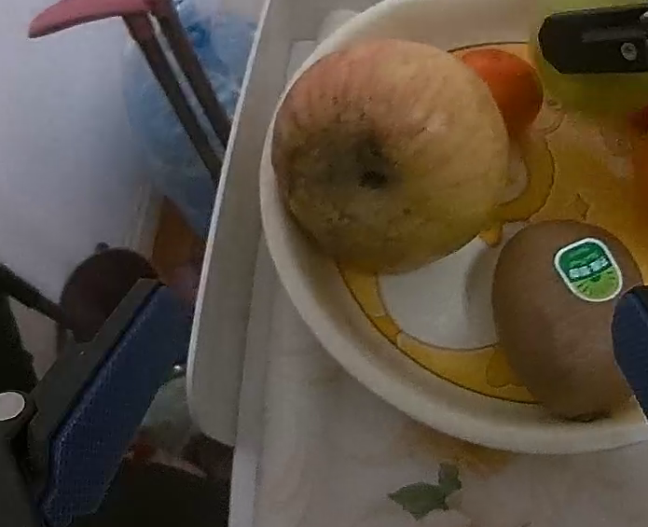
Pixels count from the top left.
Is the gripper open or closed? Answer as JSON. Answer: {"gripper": "open"}
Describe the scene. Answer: A white bowl with a yellow-orange pattern holds several pieces of fruit on a pale surface. Blue-padded gripper jaws reach in from the left and right edges. Past the white edge on the left are a pale wall and some blurry items, including something blue.
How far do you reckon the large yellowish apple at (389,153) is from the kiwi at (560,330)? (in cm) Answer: The distance is about 6.6 cm.
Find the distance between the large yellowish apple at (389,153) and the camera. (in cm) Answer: The depth is 14.6 cm.
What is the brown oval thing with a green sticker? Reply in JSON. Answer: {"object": "kiwi"}
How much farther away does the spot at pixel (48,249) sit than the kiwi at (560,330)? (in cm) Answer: About 62.5 cm.
